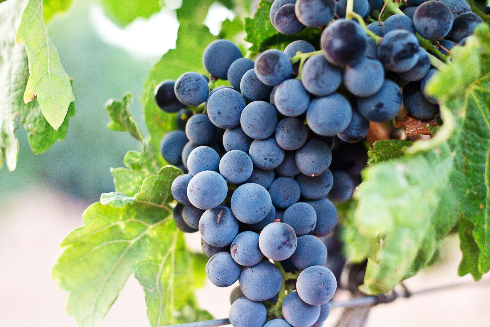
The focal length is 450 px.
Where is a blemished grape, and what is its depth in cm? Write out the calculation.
Position in the image: (343, 42)
Edges: (331, 63), (354, 22)
Apparent size = √((354 - 331)² + (63 - 22)²) = 47 px
Real size ≈ 1.3 cm
Depth = focal length · real size / apparent size = 450 · 1.3 / 47 = 12.4 cm
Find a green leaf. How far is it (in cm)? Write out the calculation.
Position in the image: (123, 117)
Edges: (113, 99), (137, 140)
Apparent size = √((137 - 113)² + (140 - 99)²) = 48 px
Real size ≈ 2.1 cm
Depth = focal length · real size / apparent size = 450 · 2.1 / 48 = 19.7 cm
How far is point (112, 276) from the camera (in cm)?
18.0
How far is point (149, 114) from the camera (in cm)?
21.3
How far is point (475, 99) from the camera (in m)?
0.14
